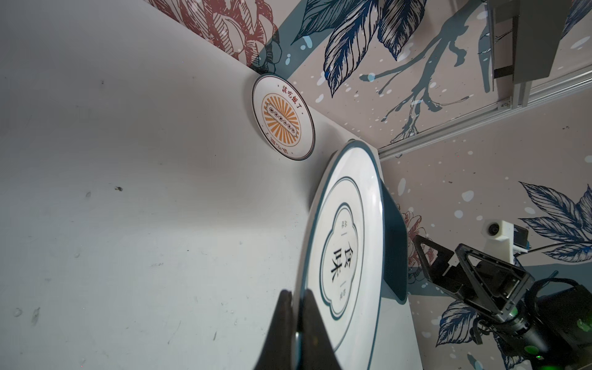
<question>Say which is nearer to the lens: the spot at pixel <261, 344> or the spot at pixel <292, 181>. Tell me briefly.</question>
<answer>Should be the spot at pixel <261, 344>.</answer>
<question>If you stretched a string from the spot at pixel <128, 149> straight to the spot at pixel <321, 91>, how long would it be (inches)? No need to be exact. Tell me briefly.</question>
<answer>Straight line: 17 inches.</answer>
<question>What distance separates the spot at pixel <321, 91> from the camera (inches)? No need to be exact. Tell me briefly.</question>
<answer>Somewhere near 21 inches.</answer>
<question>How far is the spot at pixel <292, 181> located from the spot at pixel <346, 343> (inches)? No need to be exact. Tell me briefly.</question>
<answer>Roughly 12 inches.</answer>
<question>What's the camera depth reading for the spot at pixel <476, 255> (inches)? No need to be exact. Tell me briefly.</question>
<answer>Depth: 11 inches.</answer>
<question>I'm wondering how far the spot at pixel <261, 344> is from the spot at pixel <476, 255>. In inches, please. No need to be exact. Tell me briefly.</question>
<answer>Looks like 13 inches.</answer>
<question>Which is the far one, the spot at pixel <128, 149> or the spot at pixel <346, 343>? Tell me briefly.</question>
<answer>I'd go with the spot at pixel <128, 149>.</answer>
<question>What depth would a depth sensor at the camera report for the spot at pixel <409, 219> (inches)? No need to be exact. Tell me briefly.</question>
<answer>The camera is 31 inches from the spot at pixel <409, 219>.</answer>
